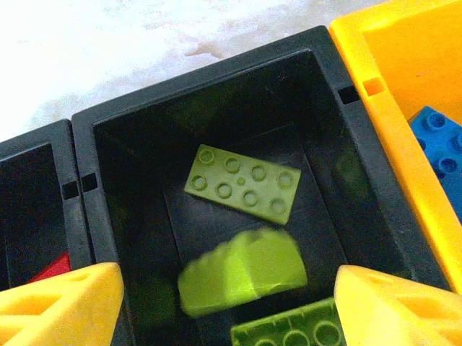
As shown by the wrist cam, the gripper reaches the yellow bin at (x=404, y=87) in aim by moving up.
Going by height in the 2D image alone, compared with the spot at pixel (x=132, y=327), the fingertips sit higher.
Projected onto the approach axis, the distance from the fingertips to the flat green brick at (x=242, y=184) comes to 3.0 inches.
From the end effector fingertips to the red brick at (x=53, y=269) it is 4.3 inches.
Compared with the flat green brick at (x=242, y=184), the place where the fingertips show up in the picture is lower.
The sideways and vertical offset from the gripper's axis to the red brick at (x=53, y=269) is 3.7 inches left and 1.6 inches down.
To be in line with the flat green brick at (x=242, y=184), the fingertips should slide 0.3 inches right.
